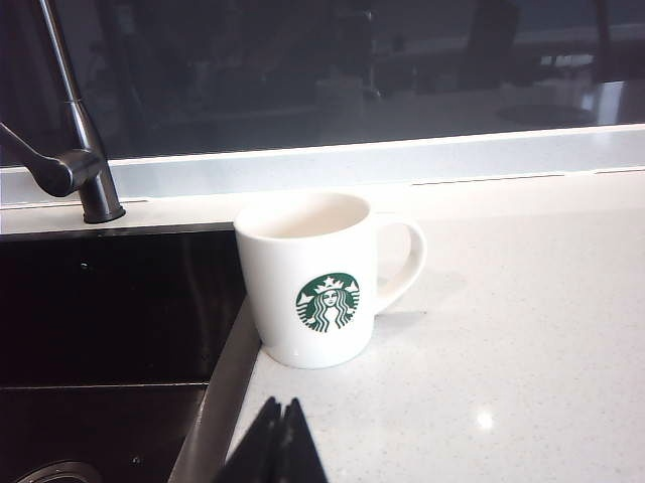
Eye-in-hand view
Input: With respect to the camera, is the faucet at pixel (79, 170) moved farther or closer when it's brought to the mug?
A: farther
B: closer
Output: B
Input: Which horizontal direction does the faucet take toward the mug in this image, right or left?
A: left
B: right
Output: B
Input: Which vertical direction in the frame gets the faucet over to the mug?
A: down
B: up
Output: A
